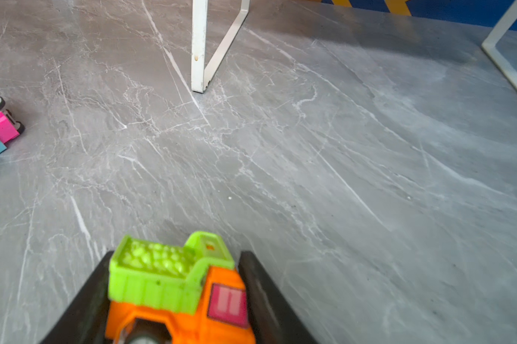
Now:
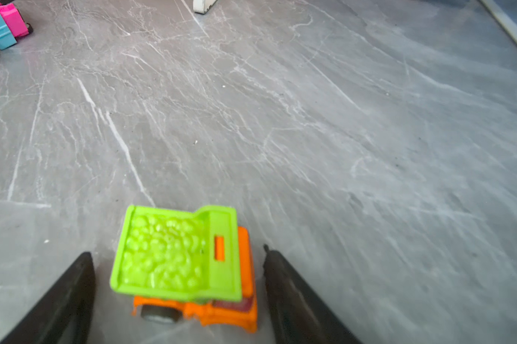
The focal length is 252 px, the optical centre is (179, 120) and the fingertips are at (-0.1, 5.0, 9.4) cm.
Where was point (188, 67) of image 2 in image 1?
[189, 171]
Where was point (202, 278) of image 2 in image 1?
out of view
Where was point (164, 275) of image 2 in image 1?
out of view
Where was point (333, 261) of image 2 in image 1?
out of view
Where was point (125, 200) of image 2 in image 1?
out of view
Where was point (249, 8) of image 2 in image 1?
[250, 81]
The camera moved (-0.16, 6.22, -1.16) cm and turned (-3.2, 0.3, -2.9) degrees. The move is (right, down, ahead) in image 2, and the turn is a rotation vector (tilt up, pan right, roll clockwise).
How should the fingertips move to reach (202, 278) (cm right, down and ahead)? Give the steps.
Same point in image 1: out of view, so can't triangulate
Depth ≈ 7.5 cm
Right of the camera ≈ 0.7 cm
Down from the camera ≈ 4.5 cm
Offset = (right, down, depth) - fingertips = (0.7, 4.5, 7.5) - (-0.1, 5.0, 9.4) = (0.8, -0.5, -1.9) cm
Between the fingers? maybe
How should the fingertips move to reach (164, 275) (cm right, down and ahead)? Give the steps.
Same point in image 1: out of view, so can't triangulate
Depth ≈ 7.7 cm
Right of the camera ≈ -0.5 cm
Down from the camera ≈ 4.5 cm
Offset = (right, down, depth) - fingertips = (-0.5, 4.5, 7.7) - (-0.1, 5.0, 9.4) = (-0.4, -0.5, -1.7) cm
Between the fingers? maybe
